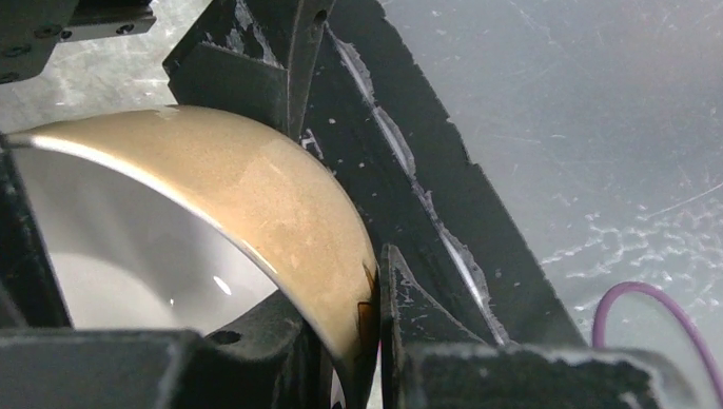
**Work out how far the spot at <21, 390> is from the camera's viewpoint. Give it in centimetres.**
Depth: 3.3 centimetres.

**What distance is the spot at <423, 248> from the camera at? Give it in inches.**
Roughly 12.7 inches from the viewpoint.

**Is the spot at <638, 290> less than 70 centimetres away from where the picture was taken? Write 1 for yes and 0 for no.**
1

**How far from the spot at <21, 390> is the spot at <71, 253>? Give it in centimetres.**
roughly 12.4 centimetres

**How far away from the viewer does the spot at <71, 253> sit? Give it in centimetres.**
13.9 centimetres from the camera.

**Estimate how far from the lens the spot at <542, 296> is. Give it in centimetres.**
31.9 centimetres, roughly.

